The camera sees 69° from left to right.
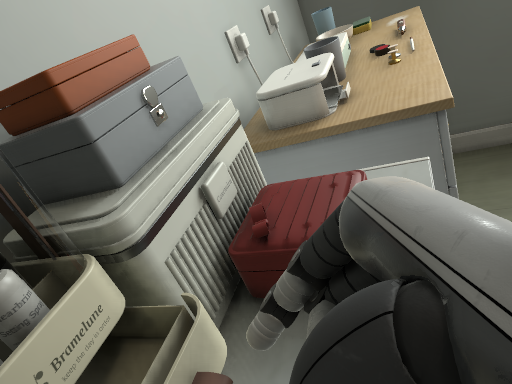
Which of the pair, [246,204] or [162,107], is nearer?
[162,107]

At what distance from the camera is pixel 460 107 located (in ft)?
5.635

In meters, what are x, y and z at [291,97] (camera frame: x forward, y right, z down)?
(0.767, 0.074, -0.196)

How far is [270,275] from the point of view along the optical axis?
36.9 centimetres

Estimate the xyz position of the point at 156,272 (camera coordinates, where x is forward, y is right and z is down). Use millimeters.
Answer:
(316, -85, 69)

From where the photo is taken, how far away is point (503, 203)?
142.8 cm

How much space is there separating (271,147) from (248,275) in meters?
0.450

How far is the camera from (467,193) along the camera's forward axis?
1552 millimetres

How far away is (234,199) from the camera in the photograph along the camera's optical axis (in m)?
0.452

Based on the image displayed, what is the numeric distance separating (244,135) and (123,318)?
0.282 metres

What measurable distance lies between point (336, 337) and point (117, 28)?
64.0 centimetres

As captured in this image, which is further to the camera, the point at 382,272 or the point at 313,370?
the point at 382,272

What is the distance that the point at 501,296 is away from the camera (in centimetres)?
7.8

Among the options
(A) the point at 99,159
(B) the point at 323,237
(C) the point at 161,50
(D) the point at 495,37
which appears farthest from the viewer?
(D) the point at 495,37

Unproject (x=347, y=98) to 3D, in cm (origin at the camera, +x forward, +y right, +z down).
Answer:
(80.6, 19.9, -20.4)

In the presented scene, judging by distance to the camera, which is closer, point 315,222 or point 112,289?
point 112,289

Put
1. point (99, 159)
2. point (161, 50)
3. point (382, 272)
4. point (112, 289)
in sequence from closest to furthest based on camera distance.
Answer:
point (382, 272), point (112, 289), point (99, 159), point (161, 50)

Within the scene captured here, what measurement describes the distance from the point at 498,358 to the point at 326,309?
13.2 cm

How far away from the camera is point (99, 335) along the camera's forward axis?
0.859 feet

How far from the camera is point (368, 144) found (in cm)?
73.4

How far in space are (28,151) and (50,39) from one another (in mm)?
235

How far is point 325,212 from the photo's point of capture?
0.364m

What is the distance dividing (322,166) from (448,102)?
0.864ft
